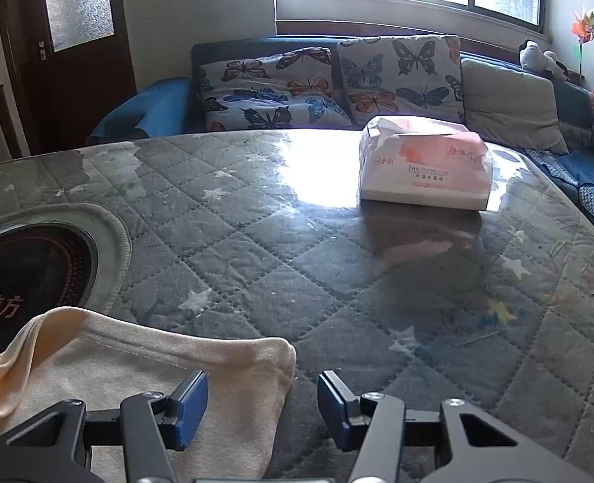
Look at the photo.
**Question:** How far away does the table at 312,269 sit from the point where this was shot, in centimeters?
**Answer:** 25.2 cm

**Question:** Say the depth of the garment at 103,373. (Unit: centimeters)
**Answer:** 15.4 cm

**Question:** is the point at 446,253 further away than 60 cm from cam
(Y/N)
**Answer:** N

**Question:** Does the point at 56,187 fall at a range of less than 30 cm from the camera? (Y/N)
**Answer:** N

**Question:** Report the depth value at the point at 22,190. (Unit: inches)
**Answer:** 15.6 in

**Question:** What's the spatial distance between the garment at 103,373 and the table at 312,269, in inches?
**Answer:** 5.9 in

